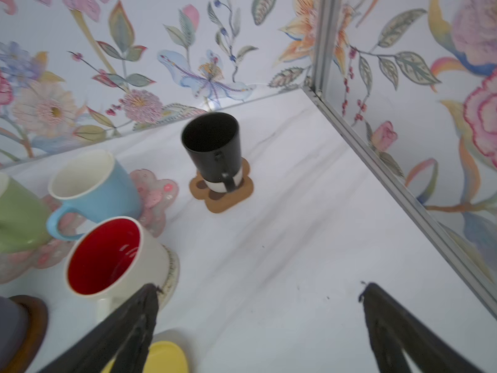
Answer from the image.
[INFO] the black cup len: 0.106 m.
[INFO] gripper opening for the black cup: 0.073 m.
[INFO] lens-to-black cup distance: 0.354 m.
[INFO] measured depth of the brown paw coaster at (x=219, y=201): 0.359 m.
